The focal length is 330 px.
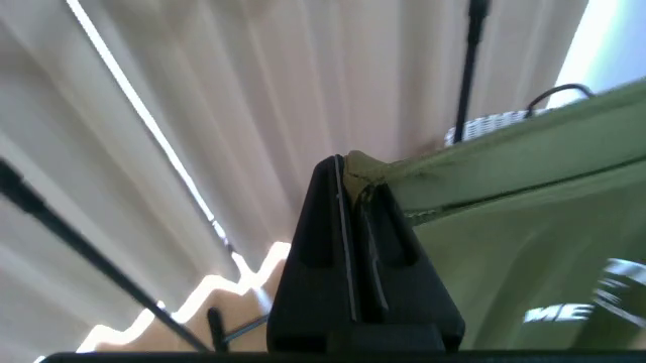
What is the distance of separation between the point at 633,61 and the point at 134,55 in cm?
145.6

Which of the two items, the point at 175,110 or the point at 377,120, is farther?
the point at 377,120

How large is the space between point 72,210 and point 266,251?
583 millimetres

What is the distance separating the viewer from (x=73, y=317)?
0.974m

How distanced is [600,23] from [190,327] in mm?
1692

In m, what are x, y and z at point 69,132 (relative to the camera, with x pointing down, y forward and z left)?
(-0.097, 0.674, 0.515)

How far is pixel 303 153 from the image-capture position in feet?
3.125

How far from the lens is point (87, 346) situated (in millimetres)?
1043

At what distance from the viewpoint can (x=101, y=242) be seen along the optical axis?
2.657ft

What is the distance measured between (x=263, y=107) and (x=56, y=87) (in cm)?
41.3

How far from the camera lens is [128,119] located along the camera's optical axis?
681 mm

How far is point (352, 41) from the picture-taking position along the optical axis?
0.803 m

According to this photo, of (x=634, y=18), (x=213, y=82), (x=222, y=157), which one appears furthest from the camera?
(x=634, y=18)

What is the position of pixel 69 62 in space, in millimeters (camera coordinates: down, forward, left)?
(-215, 595, 455)

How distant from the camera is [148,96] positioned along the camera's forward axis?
26.33 inches

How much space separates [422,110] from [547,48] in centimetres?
55.2

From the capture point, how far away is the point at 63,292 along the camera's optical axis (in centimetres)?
89.9

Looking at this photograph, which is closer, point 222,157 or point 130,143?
point 130,143

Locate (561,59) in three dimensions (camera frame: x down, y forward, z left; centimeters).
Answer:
(-44.7, 121.0, -90.8)

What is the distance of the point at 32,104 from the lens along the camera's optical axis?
2.014 ft

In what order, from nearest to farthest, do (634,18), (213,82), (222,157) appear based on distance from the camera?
(213,82) → (222,157) → (634,18)

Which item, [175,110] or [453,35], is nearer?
[175,110]

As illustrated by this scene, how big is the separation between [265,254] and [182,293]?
296 millimetres
